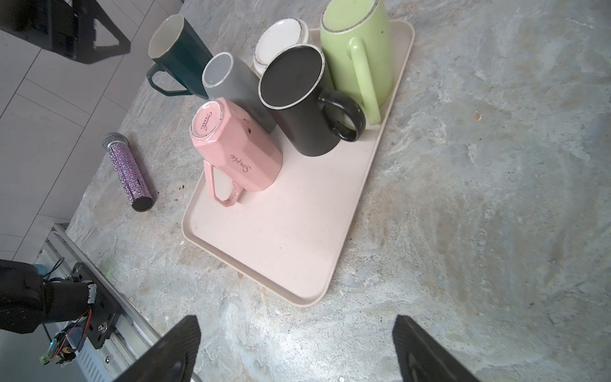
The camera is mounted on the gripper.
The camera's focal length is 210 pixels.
Question: Scanning the photo bottom row first and moving up, which gets encountered earlier, the white mug at pixel (281, 40) or the black mug at pixel (298, 99)?
[a] the white mug
[b] the black mug
Answer: [b] the black mug

Question: If detections are sorted by top-left-origin y in descending order, which comes first, the white mug at pixel (281, 40) or the black mug at pixel (298, 99)?
[a] the white mug
[b] the black mug
Answer: [b] the black mug

